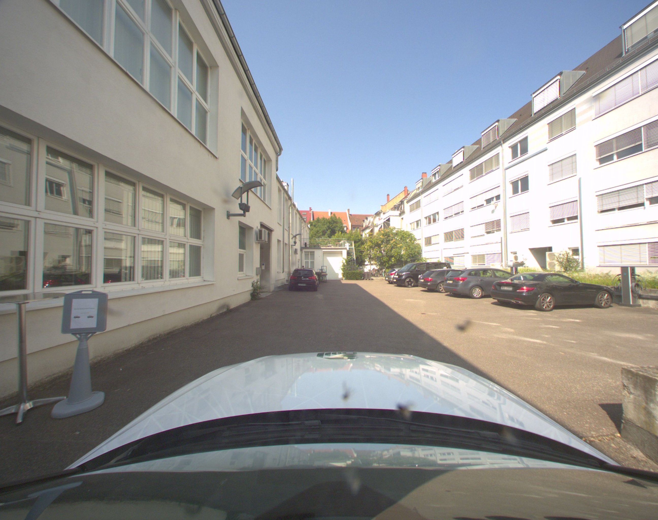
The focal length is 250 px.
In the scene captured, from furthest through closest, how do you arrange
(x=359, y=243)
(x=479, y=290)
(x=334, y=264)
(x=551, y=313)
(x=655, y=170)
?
1. (x=359, y=243)
2. (x=334, y=264)
3. (x=655, y=170)
4. (x=479, y=290)
5. (x=551, y=313)

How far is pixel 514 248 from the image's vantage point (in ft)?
68.7

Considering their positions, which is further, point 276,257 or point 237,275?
point 276,257

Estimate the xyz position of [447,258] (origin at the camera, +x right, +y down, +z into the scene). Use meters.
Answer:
(14.96, -0.05, 32.47)

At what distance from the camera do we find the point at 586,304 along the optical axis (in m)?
9.45

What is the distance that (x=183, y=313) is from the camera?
18.9ft

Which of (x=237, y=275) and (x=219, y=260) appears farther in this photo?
(x=237, y=275)

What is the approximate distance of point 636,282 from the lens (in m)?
9.08

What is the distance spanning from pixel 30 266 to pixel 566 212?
2433 cm

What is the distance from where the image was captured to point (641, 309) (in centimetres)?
817

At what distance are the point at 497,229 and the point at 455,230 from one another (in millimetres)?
9142

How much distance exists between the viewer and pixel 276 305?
916cm

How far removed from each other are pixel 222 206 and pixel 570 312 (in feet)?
38.1

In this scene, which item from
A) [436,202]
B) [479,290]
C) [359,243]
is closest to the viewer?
[479,290]

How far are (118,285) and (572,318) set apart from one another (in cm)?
1104

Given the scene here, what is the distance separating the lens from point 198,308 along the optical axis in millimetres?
6418

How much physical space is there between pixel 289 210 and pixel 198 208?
1568 cm

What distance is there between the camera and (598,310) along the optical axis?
26.7 ft

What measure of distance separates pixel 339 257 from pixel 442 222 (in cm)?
1420

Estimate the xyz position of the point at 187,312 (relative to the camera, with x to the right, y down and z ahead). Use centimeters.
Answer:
(-353, 129, 594)

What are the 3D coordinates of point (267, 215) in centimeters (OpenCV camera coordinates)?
(-350, -223, 1296)

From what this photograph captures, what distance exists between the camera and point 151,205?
559 cm

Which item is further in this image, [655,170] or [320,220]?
[320,220]
